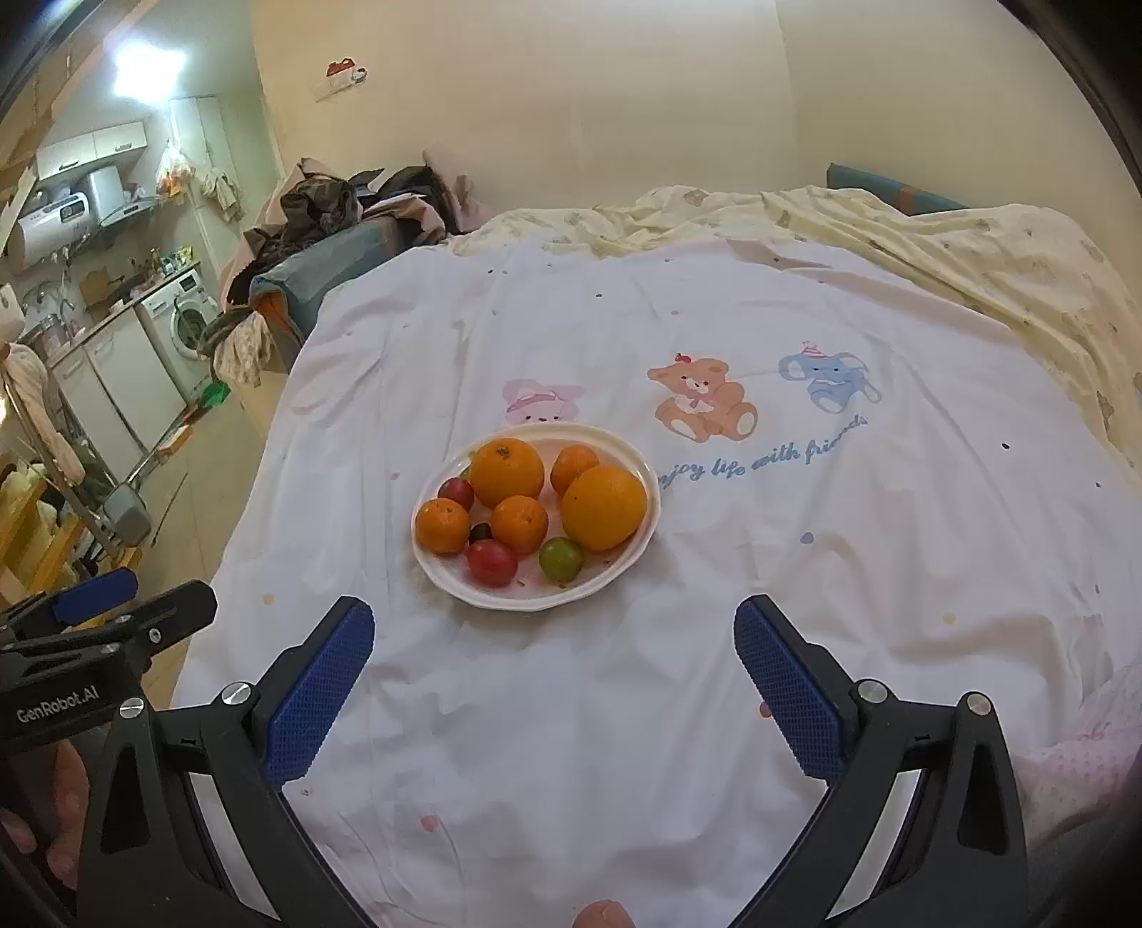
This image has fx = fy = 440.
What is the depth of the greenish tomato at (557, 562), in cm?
31.0
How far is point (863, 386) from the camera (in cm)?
38.3
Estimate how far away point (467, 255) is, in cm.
83.7
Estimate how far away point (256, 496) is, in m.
0.400
